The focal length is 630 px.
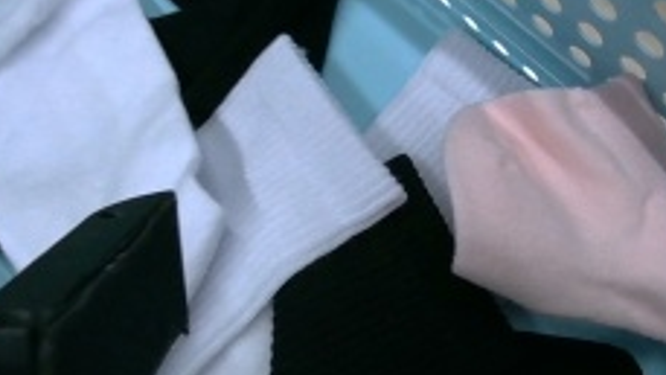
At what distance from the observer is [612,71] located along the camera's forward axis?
17.4cm

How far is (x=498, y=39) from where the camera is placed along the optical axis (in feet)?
0.683

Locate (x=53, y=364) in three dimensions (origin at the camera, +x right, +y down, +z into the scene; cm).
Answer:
(-2.8, 1.8, 6.6)

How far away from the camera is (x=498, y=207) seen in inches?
5.97

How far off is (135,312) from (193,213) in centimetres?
10.3

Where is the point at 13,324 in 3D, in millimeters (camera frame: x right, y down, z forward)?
(-31, 13, 65)

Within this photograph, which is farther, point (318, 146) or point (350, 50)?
point (350, 50)

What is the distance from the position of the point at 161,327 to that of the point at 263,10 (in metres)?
0.145

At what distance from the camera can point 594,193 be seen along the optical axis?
158mm

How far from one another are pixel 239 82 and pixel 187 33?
0.093 feet

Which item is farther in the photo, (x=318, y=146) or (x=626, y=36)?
(x=318, y=146)

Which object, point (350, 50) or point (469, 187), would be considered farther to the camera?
point (350, 50)

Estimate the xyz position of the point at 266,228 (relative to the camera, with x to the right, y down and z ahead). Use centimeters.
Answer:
(-1.9, 1.2, 19.1)

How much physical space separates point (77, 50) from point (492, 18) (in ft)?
0.490

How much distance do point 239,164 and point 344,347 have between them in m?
0.068

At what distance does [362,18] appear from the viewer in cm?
22.4

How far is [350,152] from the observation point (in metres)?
0.190

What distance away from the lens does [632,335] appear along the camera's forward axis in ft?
0.601

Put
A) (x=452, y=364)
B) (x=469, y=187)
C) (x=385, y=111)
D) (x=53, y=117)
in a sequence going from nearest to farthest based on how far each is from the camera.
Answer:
(x=469, y=187) < (x=452, y=364) < (x=385, y=111) < (x=53, y=117)

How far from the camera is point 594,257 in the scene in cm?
15.6

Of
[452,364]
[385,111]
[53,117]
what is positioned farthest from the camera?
[53,117]

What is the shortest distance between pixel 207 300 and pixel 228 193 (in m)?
0.033

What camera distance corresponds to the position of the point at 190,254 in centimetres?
18.5
